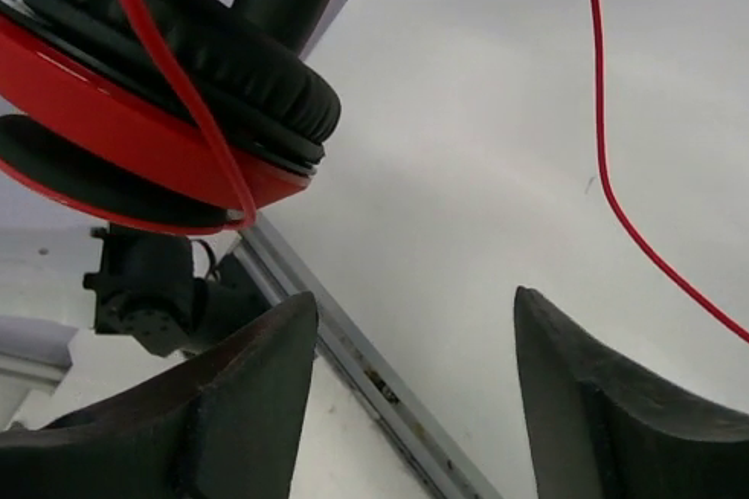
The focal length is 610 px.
Is the target, the ear cup near (58, 168), left or right of where the fingers are?
Answer:
Left
Question for the scene: gripper goes 40 millimetres ahead in its facing direction — is the ear cup near (58, 168) still beyond it? (Y/N)
Answer:
N
